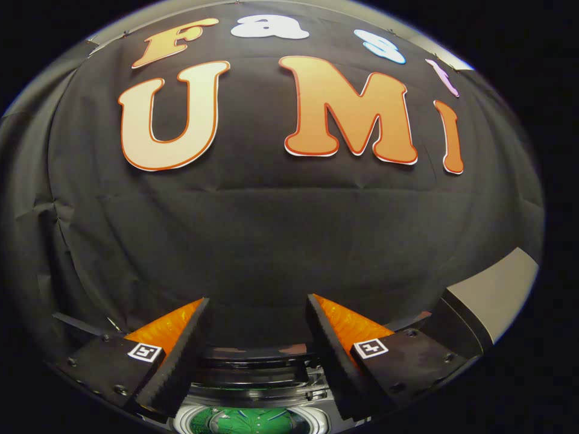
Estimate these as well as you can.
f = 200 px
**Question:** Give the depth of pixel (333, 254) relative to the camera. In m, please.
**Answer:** It's about 0.51 m away.

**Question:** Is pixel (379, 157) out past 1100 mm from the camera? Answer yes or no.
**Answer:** no

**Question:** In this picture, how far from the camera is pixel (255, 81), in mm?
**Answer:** Its depth is about 377 mm.

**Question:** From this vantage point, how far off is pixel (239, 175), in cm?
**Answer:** It's 43 cm away.

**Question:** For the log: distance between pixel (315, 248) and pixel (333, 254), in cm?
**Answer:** Straight line: 6 cm.

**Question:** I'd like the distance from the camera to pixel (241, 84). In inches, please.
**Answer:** It's about 15 in away.

